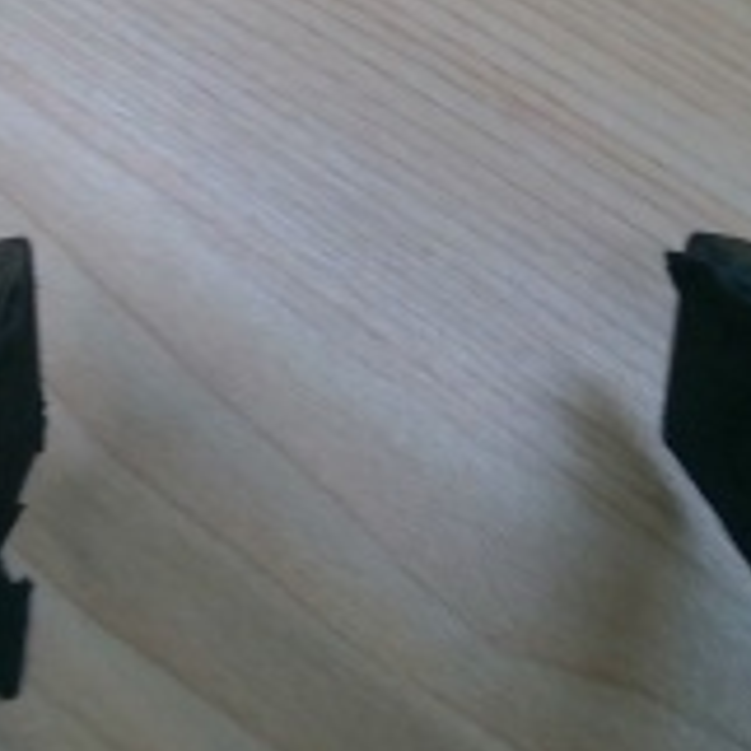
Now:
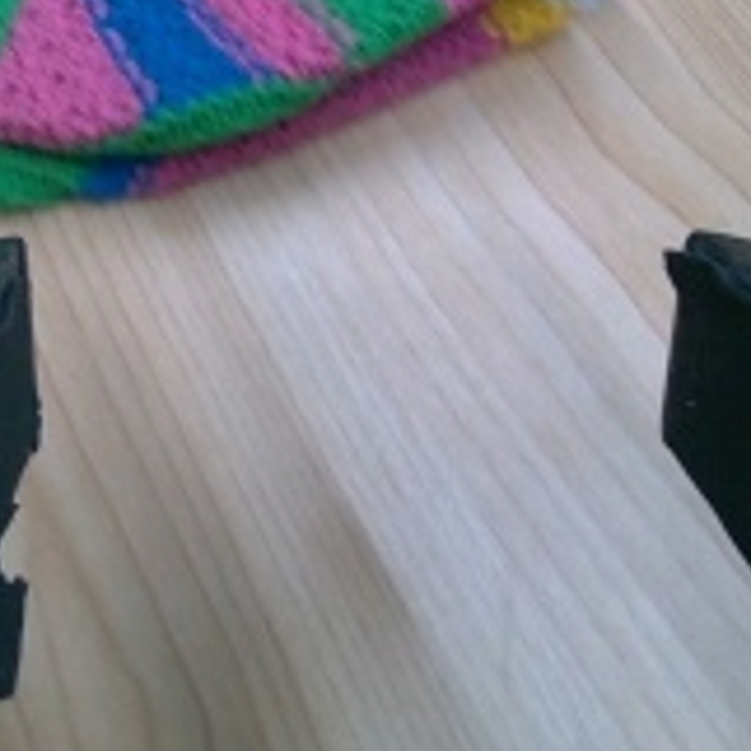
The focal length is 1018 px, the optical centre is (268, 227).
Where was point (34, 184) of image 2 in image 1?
out of view
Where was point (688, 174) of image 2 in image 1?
out of view
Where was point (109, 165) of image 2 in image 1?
out of view
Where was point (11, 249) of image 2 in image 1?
on the gripper
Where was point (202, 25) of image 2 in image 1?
out of view
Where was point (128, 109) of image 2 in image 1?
out of view
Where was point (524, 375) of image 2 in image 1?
out of view
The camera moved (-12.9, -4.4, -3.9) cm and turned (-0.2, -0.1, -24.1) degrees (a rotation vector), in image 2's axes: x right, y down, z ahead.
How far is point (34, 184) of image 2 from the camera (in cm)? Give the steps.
Same point in image 1: out of view, so can't triangulate
Estimated depth ≈ 14.8 cm
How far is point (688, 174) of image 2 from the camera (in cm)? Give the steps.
Same point in image 1: out of view, so can't triangulate
Estimated depth ≈ 17.4 cm
